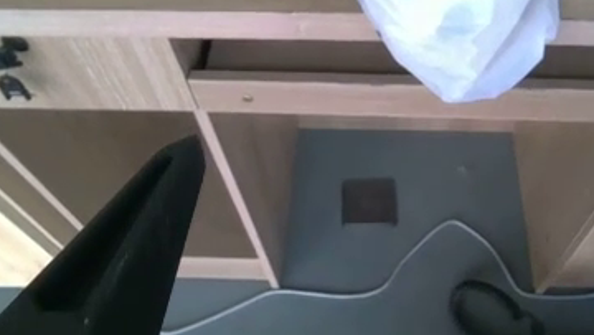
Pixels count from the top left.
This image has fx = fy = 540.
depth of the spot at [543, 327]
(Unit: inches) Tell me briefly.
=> The camera is separated from the spot at [543, 327] by 37.6 in.
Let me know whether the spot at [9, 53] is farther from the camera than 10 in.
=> Yes.
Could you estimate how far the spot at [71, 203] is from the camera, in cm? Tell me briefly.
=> The spot at [71, 203] appears at a camera distance of 85.7 cm.
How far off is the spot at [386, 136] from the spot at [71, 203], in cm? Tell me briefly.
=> The distance from the spot at [71, 203] to the spot at [386, 136] is 64.9 cm.
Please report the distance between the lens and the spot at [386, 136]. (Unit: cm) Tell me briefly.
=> The spot at [386, 136] appears at a camera distance of 119.8 cm.
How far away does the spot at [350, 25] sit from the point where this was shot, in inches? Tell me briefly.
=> In camera coordinates, the spot at [350, 25] has a depth of 17.4 in.
